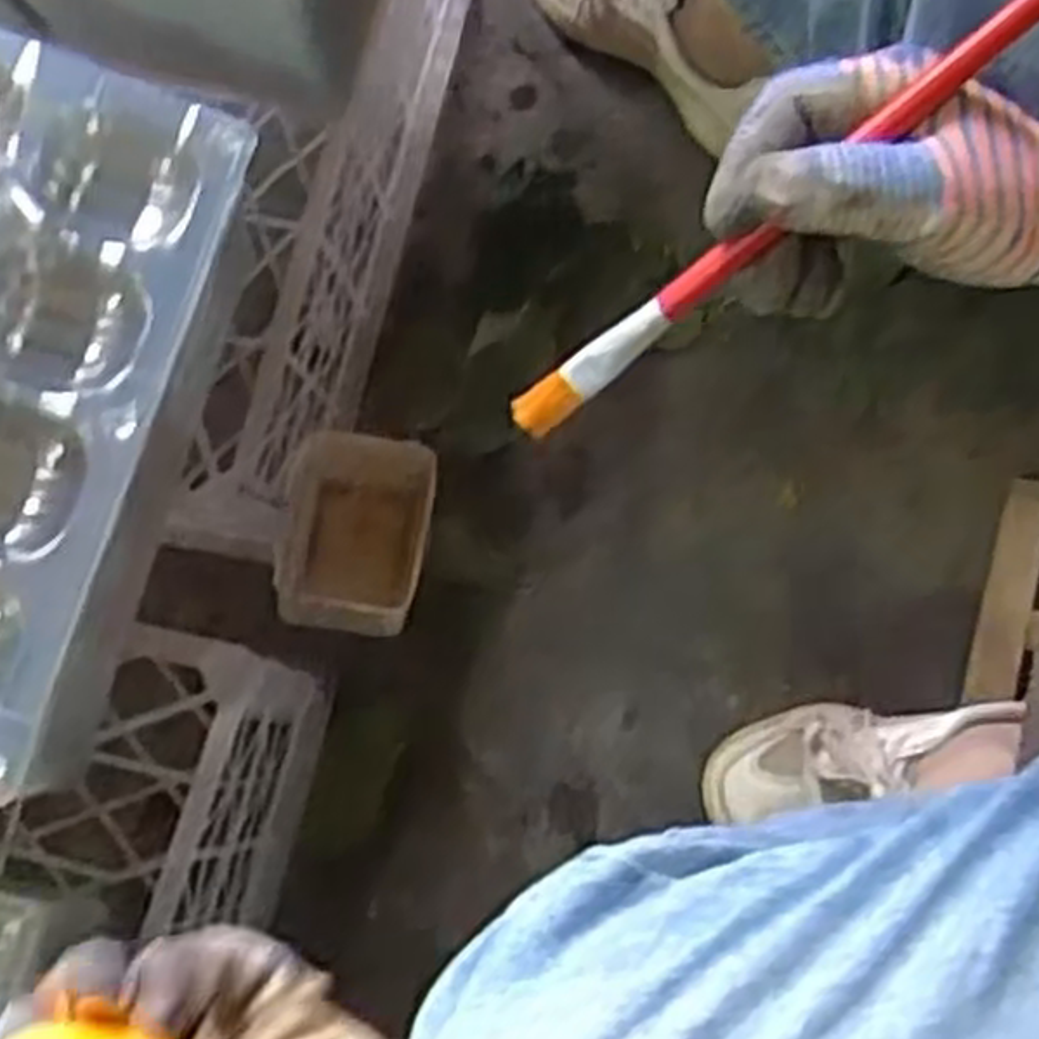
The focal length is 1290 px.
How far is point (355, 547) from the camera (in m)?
0.660
